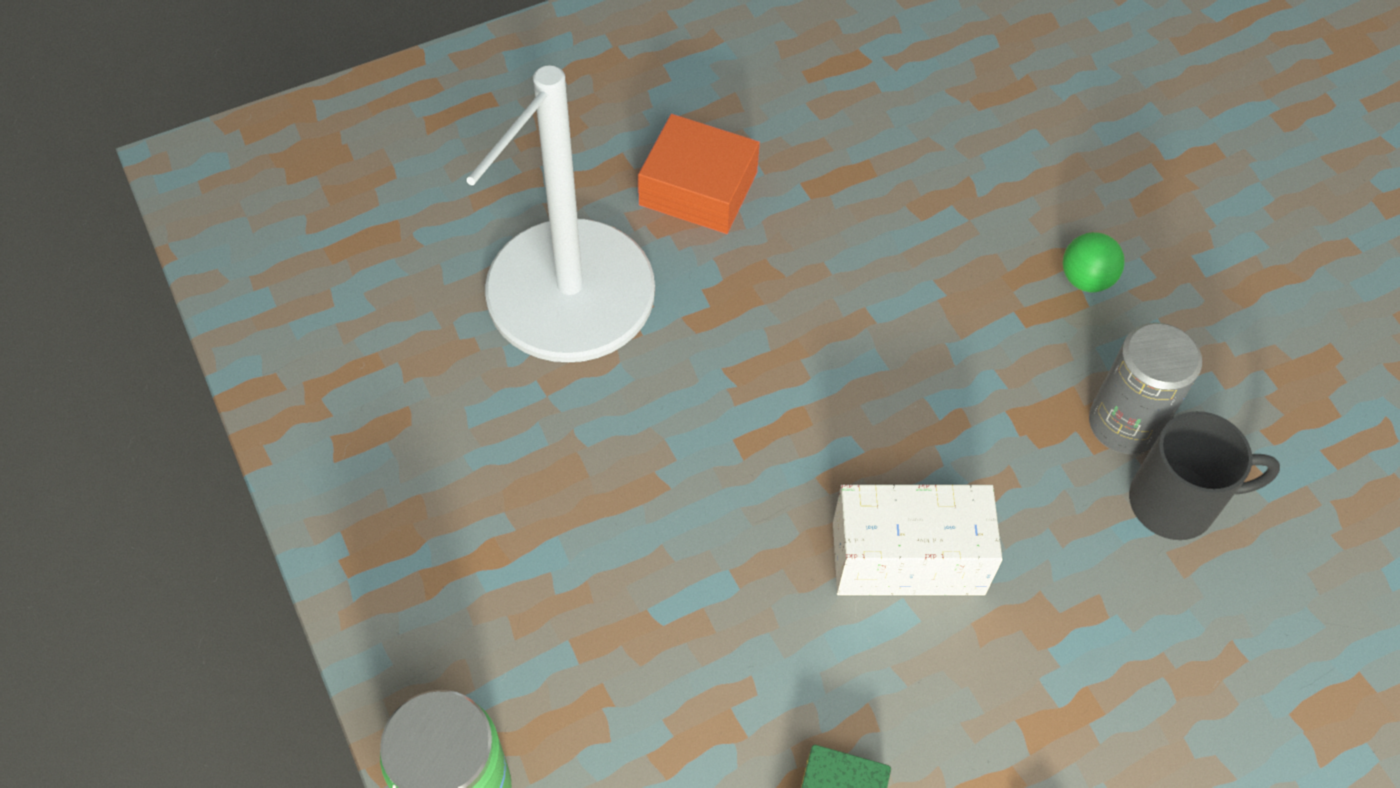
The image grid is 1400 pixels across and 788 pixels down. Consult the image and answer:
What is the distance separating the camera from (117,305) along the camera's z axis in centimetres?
244.2

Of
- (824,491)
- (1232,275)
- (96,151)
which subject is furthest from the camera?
(96,151)

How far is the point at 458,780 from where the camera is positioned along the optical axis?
1.01 m

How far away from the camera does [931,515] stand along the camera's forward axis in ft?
3.87

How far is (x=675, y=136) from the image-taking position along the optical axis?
1.41m

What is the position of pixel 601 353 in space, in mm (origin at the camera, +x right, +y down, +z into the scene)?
(-91, -37, 1332)

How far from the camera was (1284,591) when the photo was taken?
4.046 ft

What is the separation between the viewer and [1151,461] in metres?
1.22

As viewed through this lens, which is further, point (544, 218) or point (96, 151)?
point (96, 151)

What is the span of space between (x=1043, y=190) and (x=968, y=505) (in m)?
0.41

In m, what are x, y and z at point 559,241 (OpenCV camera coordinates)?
(-0.125, -0.136, 1.287)

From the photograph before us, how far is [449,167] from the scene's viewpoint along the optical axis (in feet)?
4.76

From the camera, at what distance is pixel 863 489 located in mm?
1192

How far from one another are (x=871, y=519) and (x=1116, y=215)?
468 mm

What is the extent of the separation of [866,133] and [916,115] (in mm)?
59

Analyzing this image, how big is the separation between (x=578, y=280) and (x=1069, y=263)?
1.511 feet

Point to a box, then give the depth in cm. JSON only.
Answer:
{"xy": [916, 539], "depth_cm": 116.9}

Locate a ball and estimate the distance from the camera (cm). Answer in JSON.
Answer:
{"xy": [1093, 262], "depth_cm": 134.3}
